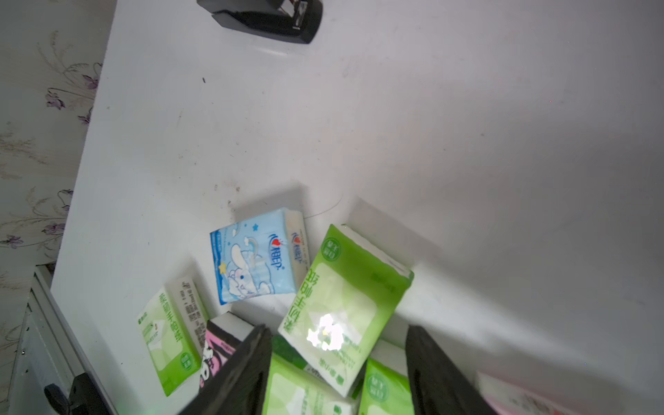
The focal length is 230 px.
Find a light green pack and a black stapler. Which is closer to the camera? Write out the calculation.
Light green pack: at (356, 284), depth ≈ 12.2 cm
Black stapler: at (287, 20), depth ≈ 16.7 cm
Compare the depths: 12.2 < 16.7
Closer: light green pack
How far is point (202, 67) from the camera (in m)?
0.218
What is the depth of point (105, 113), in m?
0.295
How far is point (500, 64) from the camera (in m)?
0.123
